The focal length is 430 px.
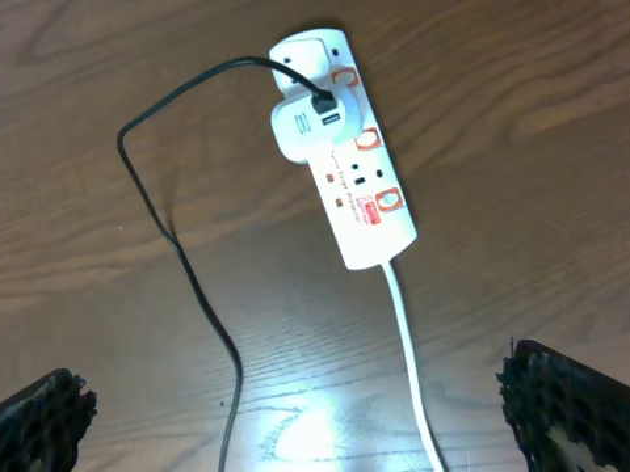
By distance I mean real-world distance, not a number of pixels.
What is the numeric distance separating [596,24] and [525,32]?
0.05 meters

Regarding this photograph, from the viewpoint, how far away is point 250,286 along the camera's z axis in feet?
1.32

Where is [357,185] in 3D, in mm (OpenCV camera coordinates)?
(35, -42, 362)

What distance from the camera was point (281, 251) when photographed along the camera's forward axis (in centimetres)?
39.8

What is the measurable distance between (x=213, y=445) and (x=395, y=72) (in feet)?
1.29

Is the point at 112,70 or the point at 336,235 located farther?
the point at 112,70

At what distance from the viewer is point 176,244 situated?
1.336 feet

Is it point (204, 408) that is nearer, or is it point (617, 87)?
point (617, 87)

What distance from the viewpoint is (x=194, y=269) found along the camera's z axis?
408mm

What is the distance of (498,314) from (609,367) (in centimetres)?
9.9

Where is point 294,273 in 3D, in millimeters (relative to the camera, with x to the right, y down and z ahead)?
(-20, 35, 399)

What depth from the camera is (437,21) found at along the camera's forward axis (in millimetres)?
373

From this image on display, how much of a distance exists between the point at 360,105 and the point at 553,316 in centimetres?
24.3

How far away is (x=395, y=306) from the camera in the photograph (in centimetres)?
38.5

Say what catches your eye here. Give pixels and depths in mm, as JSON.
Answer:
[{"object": "white USB adapter", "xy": [302, 133], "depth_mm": 332}]

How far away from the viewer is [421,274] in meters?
0.39

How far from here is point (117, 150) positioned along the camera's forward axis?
40.8cm

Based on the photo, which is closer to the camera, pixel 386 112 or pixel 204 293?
pixel 386 112
